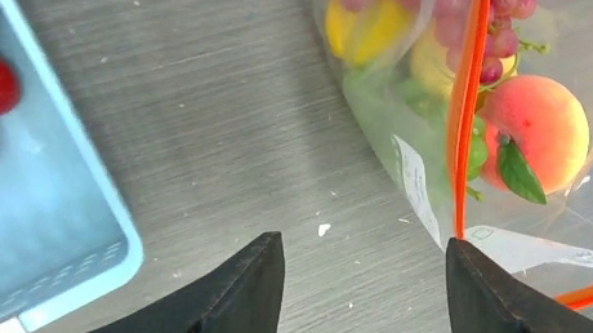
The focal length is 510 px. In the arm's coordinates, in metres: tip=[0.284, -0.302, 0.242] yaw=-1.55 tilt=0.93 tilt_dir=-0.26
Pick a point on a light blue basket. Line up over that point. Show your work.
Light blue basket: at (48, 234)
Spot straight below the gripper: (255, 209)
Offset right in the image ≈ -0.128 m
Offset up in the image ≈ -0.014 m
Image right, in the arm's axes = (cos(yaw), sin(yaw)) = (cos(-1.55), sin(-1.55)) = (0.021, -1.000)
Image up, in the arm's axes = (-sin(yaw), cos(yaw)) = (1.000, 0.021)
Move = offset right × image right + offset up × image up = -0.128 × (0.021, -1.000) + (-0.014) × (1.000, 0.021) = (-0.017, 0.128) m
Goal = tip + move = (0.284, -0.302) + (-0.017, 0.128) = (0.267, -0.174) m
Distance to move = √((-0.017)² + 0.128²) = 0.129 m
Lined up before moving (within 0.02 m)? 0.129 ≥ 0.02, so no
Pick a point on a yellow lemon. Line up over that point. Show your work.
Yellow lemon: at (360, 36)
Spot straight below the gripper: (255, 209)
Offset right in the image ≈ 0.054 m
Offset up in the image ≈ 0.111 m
Image right, in the arm's axes = (cos(yaw), sin(yaw)) = (cos(-1.55), sin(-1.55)) = (0.021, -1.000)
Image up, in the arm's axes = (-sin(yaw), cos(yaw)) = (1.000, 0.021)
Move = offset right × image right + offset up × image up = 0.054 × (0.021, -1.000) + 0.111 × (1.000, 0.021) = (0.112, -0.052) m
Goal = tip + move = (0.284, -0.302) + (0.112, -0.052) = (0.396, -0.354) m
Distance to move = √(0.112² + (-0.052)²) = 0.123 m
Lined up before moving (within 0.02 m)? 0.123 ≥ 0.02, so no
